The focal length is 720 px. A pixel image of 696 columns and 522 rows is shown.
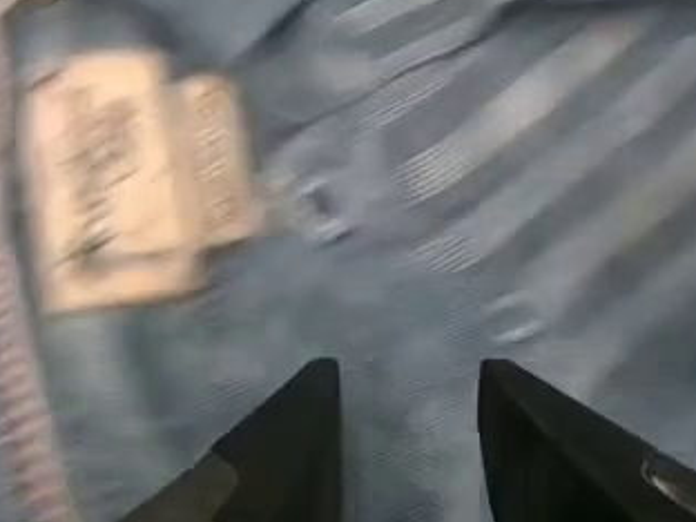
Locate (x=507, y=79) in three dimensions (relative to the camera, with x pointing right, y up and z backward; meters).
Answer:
(0.035, 0.040, -0.161)

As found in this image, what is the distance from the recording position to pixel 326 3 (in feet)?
0.550

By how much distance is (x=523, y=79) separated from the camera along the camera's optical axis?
16.0cm

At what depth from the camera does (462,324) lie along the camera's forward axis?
143 mm

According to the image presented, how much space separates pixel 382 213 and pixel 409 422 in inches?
1.74

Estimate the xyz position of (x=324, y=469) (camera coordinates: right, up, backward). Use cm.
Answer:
(-0.3, -2.3, -8.0)

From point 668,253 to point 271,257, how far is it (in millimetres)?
80

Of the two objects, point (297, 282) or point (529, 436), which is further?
point (297, 282)

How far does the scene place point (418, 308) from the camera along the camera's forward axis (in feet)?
0.472

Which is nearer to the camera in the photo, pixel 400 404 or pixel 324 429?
pixel 324 429

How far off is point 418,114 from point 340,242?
0.034 m

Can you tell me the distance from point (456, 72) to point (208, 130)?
0.184 feet

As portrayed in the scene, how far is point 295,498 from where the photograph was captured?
6.5 centimetres

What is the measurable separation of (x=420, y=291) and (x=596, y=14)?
7.7 centimetres

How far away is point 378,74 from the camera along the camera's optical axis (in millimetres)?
161

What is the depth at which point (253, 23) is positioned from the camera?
6.45 inches

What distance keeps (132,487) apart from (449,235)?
0.078m

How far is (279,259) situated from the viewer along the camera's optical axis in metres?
0.147

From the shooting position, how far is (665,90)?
0.511ft

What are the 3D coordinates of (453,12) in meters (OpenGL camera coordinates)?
(0.024, 0.056, -0.165)

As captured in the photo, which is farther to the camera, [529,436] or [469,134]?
[469,134]
